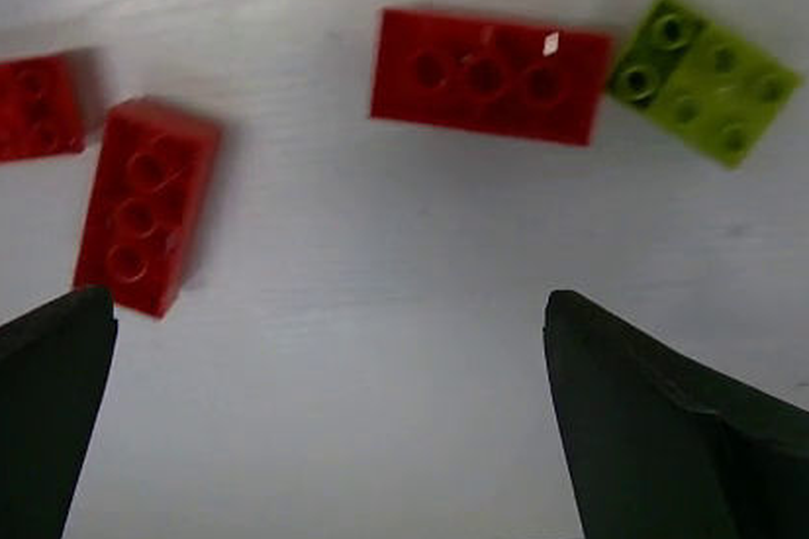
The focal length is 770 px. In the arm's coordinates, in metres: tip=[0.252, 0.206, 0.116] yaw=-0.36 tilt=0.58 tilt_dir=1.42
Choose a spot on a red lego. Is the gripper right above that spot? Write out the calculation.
Red lego: pixel (476, 75)
Spot straight below the gripper: (385, 169)
Offset right in the picture ≈ 0.028 m
Offset up in the picture ≈ 0.033 m
Picture right, in the arm's axes = (cos(yaw), sin(yaw)) = (cos(-0.36), sin(-0.36)) = (0.936, -0.352)
Picture up, in the arm's axes = (-sin(yaw), cos(yaw)) = (0.352, 0.936)
Move = offset right × picture right + offset up × picture up = 0.028 × (0.936, -0.352) + 0.033 × (0.352, 0.936) = (0.038, 0.021) m
Target = tip + move = (0.252, 0.206) + (0.038, 0.021) = (0.290, 0.227) m
Length of the move = √(0.038² + 0.021²) = 0.043 m
Lined up (within 0.02 m)? 0.043 ≥ 0.02, so no
